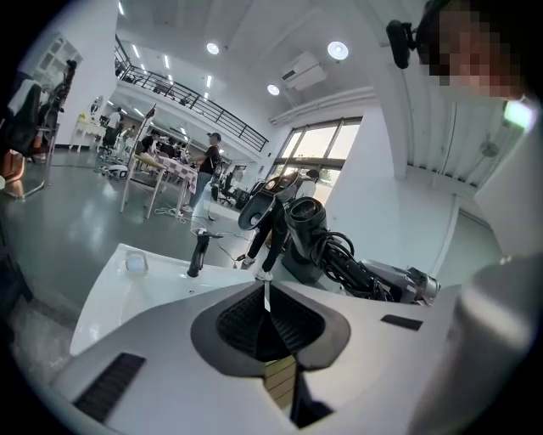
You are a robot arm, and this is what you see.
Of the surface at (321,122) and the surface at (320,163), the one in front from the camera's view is the surface at (320,163).
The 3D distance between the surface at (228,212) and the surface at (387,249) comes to 3.8 m.
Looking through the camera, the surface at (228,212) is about 3.7 m away.
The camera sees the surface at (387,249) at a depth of 1.6 m.
